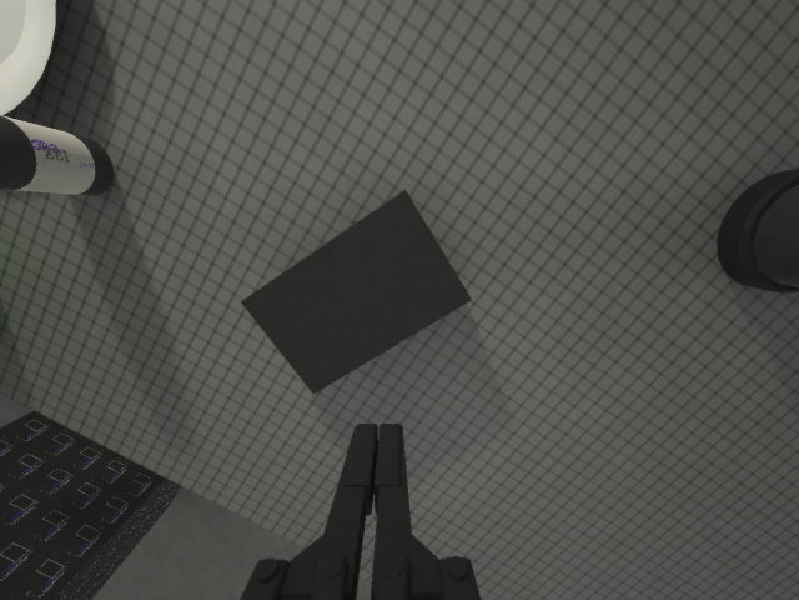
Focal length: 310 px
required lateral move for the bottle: left
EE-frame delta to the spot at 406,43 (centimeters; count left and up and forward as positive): -1.3, +20.9, +13.9
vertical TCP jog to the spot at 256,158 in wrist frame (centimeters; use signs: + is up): +13.6
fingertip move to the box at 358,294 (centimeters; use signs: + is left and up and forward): +1.9, +4.0, +9.2
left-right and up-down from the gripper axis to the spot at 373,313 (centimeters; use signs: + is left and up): +0.9, +2.7
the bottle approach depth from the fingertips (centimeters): 10.2
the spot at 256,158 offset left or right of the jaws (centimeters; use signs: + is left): +10.1
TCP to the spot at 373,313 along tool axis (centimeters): 9.2
